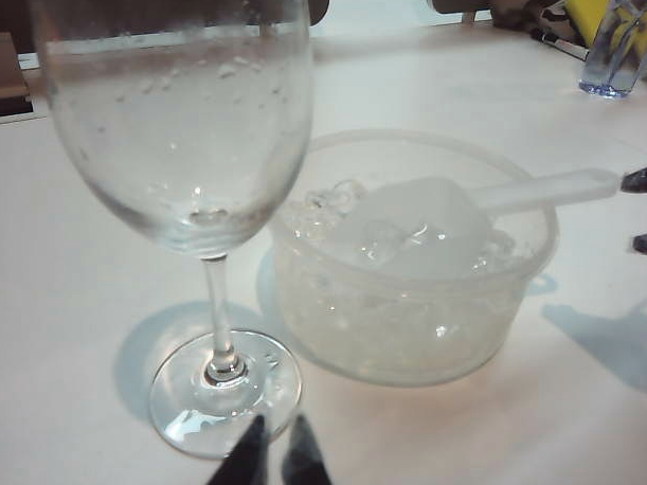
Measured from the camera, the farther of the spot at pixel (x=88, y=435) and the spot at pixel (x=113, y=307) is the spot at pixel (x=113, y=307).
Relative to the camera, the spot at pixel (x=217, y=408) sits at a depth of 0.229 m.
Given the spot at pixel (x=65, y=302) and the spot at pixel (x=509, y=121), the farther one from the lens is the spot at pixel (x=509, y=121).
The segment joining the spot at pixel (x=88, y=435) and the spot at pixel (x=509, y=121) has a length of 0.489 m.
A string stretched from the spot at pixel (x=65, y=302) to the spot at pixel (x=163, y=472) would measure 0.129 m.
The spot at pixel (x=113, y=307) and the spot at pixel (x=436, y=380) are 0.187 m apart.
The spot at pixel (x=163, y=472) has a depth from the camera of 0.208 m.
